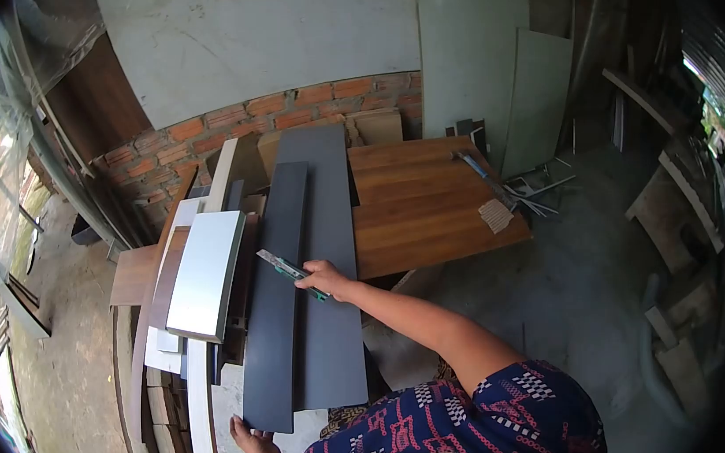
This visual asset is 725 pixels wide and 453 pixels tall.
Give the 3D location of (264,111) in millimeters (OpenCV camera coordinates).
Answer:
(-401, -470, 991)

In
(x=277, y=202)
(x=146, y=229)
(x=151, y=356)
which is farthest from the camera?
(x=146, y=229)

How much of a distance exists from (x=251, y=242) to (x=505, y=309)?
3.808ft

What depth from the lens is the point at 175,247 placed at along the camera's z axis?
0.537m

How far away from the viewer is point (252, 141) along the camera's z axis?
1.014 meters

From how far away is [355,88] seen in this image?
106.7 cm

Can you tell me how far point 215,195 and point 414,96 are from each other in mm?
1027

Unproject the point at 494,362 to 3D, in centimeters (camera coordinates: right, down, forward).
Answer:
(15.1, 15.7, 25.4)

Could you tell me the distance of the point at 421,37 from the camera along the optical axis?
0.841 metres

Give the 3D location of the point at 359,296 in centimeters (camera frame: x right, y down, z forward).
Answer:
(-0.5, 12.2, 46.2)

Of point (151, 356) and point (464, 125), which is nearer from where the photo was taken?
point (151, 356)

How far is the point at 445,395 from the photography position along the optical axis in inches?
9.75

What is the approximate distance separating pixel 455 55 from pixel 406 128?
1.548 feet

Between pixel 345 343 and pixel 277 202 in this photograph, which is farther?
pixel 277 202

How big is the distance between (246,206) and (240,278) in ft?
0.814

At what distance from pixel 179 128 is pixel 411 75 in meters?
1.080

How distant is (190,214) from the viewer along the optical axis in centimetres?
61.3

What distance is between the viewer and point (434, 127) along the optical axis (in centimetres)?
113.0

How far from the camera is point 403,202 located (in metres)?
0.738

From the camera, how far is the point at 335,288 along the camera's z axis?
475 mm

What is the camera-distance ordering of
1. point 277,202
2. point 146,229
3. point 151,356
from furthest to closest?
point 146,229 > point 277,202 > point 151,356

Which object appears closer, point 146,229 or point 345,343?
point 345,343

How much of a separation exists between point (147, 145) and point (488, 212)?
1347mm
